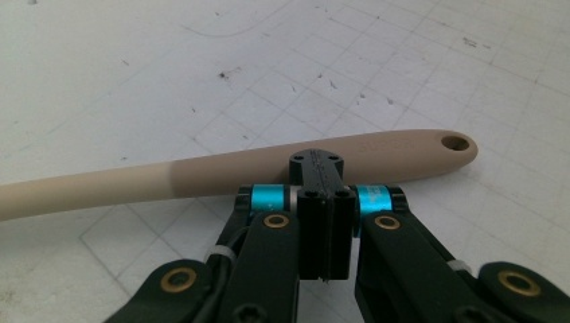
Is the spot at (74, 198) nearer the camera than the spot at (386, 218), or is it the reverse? The spot at (386, 218).
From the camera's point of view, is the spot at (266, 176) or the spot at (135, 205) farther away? The spot at (135, 205).
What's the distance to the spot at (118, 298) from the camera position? 9.8 centimeters.
